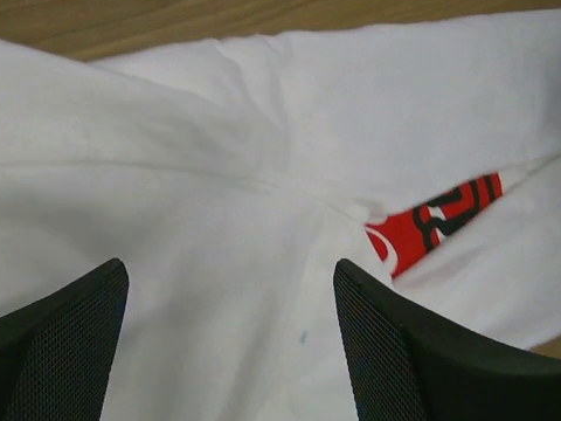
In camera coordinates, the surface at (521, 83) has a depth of thirty-seven centimetres.
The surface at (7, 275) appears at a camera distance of seventeen centimetres.
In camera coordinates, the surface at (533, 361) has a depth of seven centimetres.
